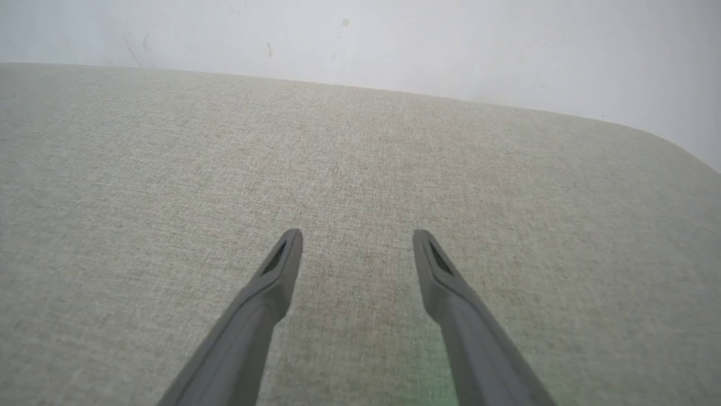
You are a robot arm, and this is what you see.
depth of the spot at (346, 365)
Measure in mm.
About 92 millimetres
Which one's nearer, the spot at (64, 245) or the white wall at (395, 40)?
The spot at (64, 245)
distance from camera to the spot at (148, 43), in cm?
About 46.2 centimetres
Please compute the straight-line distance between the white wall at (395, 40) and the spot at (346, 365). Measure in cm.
About 42.9 centimetres
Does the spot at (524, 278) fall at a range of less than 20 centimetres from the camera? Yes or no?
Yes
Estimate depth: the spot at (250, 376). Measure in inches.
About 2.5 inches
